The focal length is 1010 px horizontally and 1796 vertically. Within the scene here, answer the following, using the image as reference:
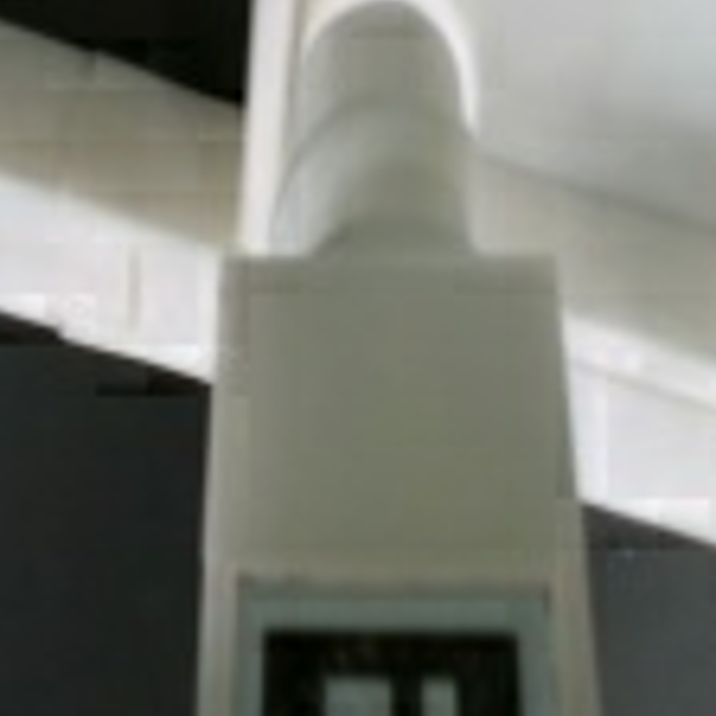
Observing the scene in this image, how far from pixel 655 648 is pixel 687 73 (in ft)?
0.34

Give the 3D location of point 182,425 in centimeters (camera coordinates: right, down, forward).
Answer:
(-4.5, 1.0, 25.8)

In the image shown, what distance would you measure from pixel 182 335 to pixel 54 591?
9.8cm

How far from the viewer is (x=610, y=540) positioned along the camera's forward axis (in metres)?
0.27

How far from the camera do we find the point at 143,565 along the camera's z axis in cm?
27.7

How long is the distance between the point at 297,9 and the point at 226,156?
0.104 feet

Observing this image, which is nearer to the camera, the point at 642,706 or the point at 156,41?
the point at 156,41

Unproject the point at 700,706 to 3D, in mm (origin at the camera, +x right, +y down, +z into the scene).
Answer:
(97, 56, 290)

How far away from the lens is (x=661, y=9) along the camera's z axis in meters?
0.21

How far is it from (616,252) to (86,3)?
118 millimetres

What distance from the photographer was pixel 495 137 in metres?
0.22

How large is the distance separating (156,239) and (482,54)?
71 mm

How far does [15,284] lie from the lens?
20.3cm

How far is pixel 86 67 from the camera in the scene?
0.22 metres

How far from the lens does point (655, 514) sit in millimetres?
221

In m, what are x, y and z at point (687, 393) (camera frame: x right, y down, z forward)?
(0.068, 0.004, 0.211)

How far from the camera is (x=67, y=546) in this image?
0.28 m

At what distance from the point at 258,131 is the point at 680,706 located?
16.5cm

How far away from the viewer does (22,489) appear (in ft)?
0.88

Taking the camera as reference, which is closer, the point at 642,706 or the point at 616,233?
the point at 616,233
